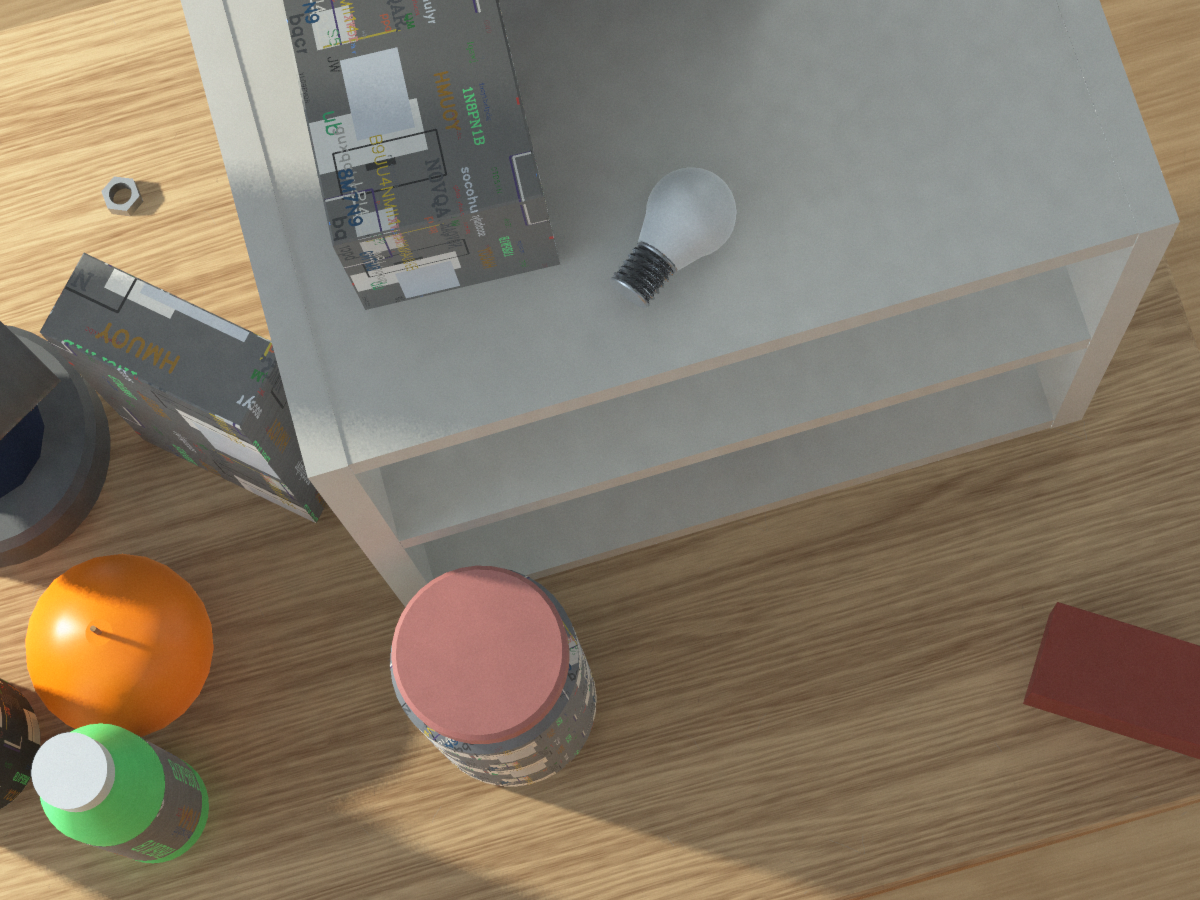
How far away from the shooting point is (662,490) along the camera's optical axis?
3.814 ft

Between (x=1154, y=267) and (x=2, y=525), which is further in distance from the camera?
(x=2, y=525)

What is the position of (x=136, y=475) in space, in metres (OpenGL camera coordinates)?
(-0.214, -0.012, -1.194)

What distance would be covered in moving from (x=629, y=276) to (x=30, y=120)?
46.2 centimetres

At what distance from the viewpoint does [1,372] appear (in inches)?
41.49

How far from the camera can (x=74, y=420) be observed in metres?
1.165

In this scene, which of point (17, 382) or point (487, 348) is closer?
point (487, 348)

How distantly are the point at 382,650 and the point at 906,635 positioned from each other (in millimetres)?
235

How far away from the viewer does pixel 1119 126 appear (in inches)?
35.85

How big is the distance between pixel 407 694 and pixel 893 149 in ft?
0.945

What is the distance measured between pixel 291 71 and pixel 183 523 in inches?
12.41

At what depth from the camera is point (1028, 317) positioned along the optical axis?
3.392 ft

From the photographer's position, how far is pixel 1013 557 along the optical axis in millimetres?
1161

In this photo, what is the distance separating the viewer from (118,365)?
1.017 meters

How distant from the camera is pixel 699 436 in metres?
1.031

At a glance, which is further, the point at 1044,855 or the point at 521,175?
the point at 1044,855

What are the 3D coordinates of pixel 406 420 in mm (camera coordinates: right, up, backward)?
(-67, 10, -901)
